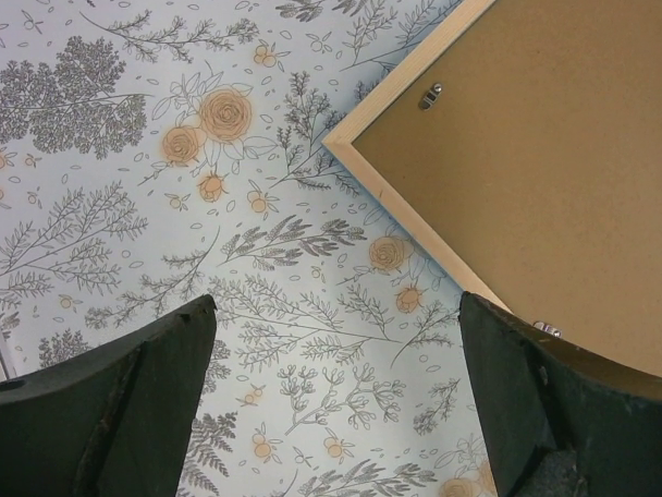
**what is distance of the surface at (x=481, y=234) to the camera**
about 31.3 centimetres

**For this photo, is the surface at (x=580, y=128) or the surface at (x=196, y=372) closer to the camera?**
the surface at (x=196, y=372)

**How much farther into the scene does the surface at (x=200, y=138) lie than the surface at (x=467, y=329)?**
about 18.5 centimetres

**How far is the surface at (x=196, y=372) to the surface at (x=580, y=128)?**
about 31.1 centimetres

**From where this photo was taken, how far away is the surface at (x=622, y=286)?**
about 31.3 centimetres

**Please tell me the depth of the surface at (x=516, y=57) as seen from the camera.**
about 30.4 centimetres

**How distant is the surface at (x=200, y=138) from the surface at (x=467, y=329)?**
about 25.8 centimetres

